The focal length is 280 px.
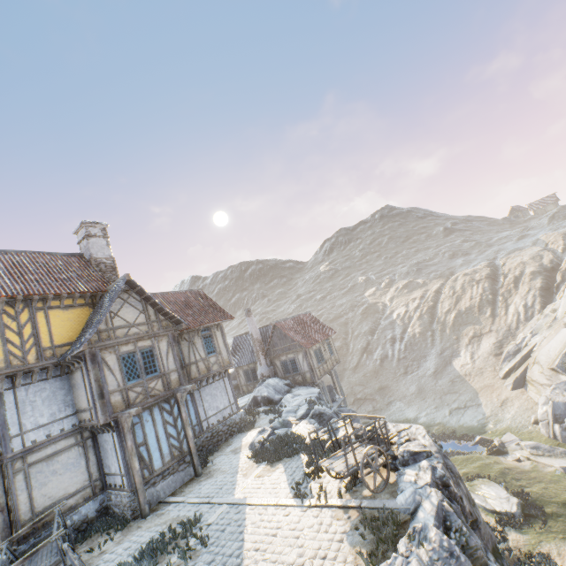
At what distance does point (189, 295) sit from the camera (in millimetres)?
20125

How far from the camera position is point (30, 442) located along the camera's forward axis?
1109cm

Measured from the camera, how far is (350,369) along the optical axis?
1900 inches

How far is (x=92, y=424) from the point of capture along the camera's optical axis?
1164 centimetres

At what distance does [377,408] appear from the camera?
37.2 m

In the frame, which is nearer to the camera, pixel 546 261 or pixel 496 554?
pixel 496 554

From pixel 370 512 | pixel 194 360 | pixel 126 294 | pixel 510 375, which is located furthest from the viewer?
pixel 510 375

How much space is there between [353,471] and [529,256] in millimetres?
55844

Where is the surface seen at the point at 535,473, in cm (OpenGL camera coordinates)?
(1630, -1230, -1827)

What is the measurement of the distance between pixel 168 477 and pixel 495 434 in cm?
2701

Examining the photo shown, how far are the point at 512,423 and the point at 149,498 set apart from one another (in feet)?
96.3

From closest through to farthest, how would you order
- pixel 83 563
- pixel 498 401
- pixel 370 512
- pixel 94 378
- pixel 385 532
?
pixel 385 532 → pixel 370 512 → pixel 83 563 → pixel 94 378 → pixel 498 401

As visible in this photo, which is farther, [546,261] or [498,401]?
[546,261]

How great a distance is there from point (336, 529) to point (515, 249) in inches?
2542

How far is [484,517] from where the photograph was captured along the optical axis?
15.3 metres

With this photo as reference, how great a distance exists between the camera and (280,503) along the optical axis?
356 inches

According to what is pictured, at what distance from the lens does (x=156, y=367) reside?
13711mm

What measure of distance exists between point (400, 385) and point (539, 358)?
1631 cm

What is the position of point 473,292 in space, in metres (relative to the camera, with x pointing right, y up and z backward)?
(31.95, -1.56, -47.44)

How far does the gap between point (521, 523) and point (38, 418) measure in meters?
23.2

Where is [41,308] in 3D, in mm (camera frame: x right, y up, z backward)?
(-10570, -1101, -12367)

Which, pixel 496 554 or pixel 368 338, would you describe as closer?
pixel 496 554

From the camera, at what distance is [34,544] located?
376 inches
